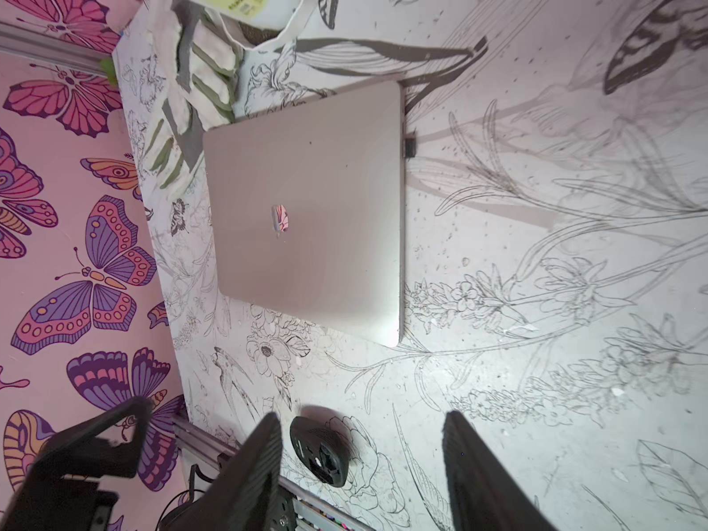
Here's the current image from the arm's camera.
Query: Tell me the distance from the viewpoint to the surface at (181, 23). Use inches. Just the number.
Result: 14.4
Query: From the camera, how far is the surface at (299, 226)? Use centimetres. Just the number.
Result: 33.5
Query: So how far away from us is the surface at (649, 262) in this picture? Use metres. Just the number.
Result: 0.169
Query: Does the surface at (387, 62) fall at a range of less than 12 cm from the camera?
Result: Nope.
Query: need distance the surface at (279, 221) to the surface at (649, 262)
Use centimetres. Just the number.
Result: 32.0
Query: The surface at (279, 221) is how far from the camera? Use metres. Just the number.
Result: 0.351
